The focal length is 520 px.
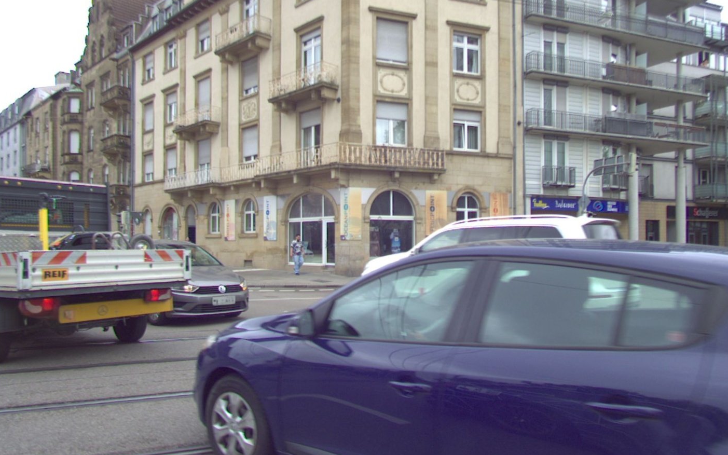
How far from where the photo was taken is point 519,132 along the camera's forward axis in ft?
83.8

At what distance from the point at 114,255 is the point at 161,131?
1250 inches

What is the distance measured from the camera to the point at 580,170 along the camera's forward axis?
89.3 feet

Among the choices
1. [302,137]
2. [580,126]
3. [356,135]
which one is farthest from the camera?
[580,126]

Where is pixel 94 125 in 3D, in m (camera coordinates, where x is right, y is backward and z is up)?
(-22.86, -44.03, 8.37)

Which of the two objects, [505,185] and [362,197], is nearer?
[362,197]

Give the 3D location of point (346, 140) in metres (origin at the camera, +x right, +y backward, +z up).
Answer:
(-0.73, -22.23, 3.62)

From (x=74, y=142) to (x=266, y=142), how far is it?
2900cm

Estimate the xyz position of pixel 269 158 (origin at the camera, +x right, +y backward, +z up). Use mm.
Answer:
(-4843, -26460, 3421)

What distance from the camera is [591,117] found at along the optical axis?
27579 millimetres

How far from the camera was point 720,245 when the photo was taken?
2259mm

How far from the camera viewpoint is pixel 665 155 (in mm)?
35143

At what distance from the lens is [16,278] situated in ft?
17.4

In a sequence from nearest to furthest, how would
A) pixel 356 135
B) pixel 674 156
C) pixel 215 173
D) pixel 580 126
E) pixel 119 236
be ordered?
1. pixel 119 236
2. pixel 356 135
3. pixel 580 126
4. pixel 215 173
5. pixel 674 156

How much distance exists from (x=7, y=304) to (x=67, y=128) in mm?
47151

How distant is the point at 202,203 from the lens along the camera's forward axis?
31.1 metres

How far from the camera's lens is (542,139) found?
2632 centimetres

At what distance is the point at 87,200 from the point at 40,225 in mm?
764

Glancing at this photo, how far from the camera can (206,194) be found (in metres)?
30.8

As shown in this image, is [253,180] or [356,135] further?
[253,180]

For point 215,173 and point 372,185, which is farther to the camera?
point 215,173

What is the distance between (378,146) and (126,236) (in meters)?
15.5

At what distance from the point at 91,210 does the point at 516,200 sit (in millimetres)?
20798
